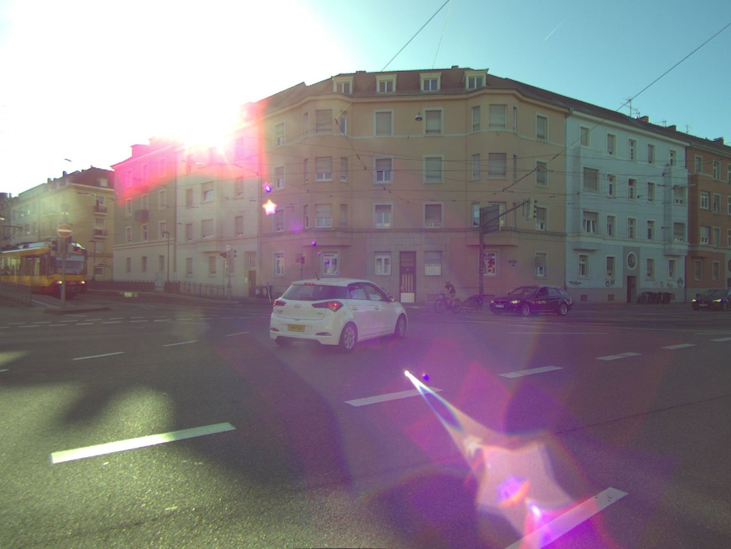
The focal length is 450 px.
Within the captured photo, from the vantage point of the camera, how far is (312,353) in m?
8.27

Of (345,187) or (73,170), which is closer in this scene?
(345,187)

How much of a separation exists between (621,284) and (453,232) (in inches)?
710

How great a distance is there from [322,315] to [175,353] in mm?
2693

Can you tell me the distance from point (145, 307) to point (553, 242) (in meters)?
30.2

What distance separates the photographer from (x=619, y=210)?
4081 cm

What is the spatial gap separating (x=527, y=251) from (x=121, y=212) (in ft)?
152

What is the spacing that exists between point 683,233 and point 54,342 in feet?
176

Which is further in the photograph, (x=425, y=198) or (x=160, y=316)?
(x=425, y=198)

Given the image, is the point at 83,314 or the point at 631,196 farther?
the point at 631,196

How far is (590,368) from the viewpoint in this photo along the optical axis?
7.40 meters

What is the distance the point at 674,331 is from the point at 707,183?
4584 centimetres

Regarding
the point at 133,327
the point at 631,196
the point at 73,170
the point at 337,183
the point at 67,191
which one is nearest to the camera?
the point at 133,327

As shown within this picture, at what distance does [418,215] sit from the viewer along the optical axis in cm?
3380

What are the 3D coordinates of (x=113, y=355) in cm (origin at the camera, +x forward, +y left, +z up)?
(736, 425, -130)

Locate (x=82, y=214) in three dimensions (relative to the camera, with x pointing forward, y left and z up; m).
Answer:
(65.71, 42.64, 8.62)

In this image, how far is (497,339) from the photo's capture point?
1047cm

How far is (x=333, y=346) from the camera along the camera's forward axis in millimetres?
8857

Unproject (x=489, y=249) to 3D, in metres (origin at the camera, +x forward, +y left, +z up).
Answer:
(37.68, -10.13, 1.97)

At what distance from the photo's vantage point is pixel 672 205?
44129 millimetres

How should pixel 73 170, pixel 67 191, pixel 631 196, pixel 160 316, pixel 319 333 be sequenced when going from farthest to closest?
pixel 73 170 → pixel 67 191 → pixel 631 196 → pixel 160 316 → pixel 319 333

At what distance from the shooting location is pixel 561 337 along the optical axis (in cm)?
1114

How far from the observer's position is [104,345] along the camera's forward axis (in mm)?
8246
